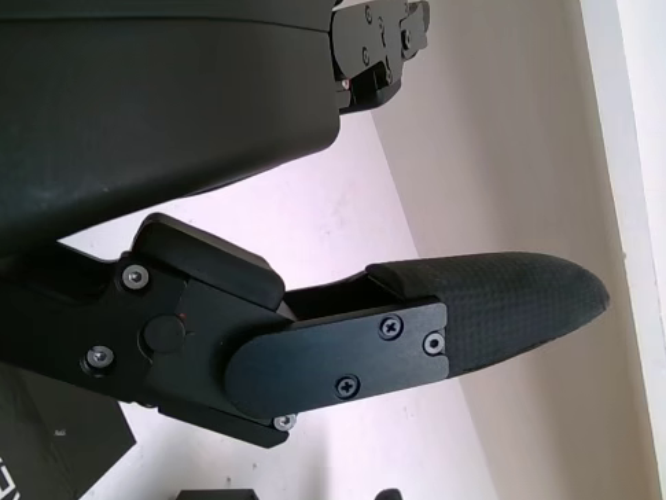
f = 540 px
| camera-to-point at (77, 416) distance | 0.105m. |
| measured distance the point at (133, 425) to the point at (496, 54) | 0.336m. |
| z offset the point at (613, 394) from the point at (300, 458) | 0.242m. |
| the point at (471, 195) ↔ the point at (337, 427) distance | 0.239m. |
